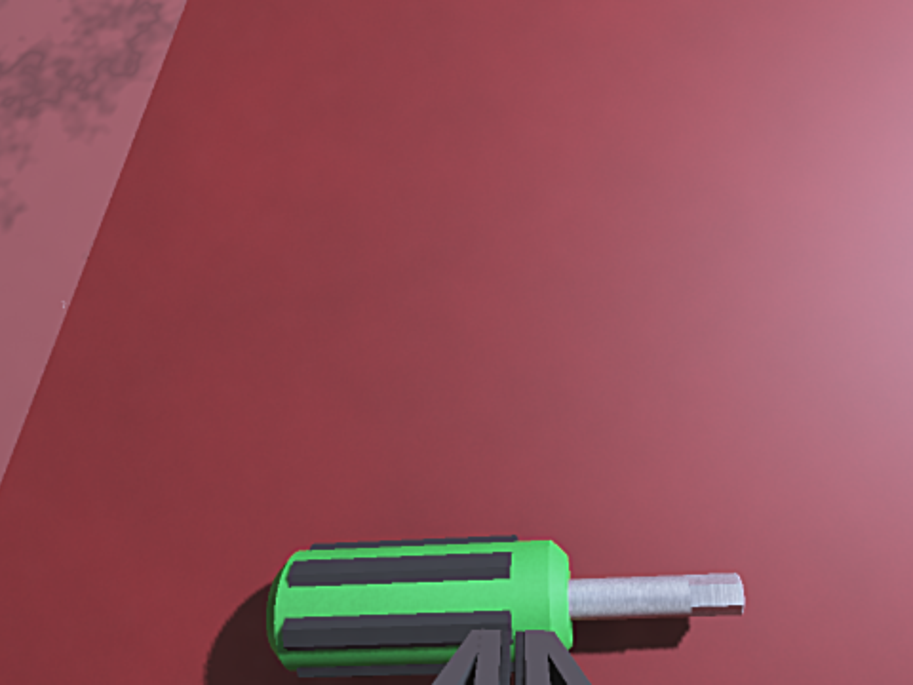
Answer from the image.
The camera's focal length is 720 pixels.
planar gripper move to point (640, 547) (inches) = 1.1 right, 0.1 up
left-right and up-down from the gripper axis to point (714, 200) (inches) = 1.9 right, 3.1 up
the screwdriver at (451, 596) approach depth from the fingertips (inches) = 0.9
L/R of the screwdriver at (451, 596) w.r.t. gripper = left
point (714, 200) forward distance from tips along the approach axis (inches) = 2.8
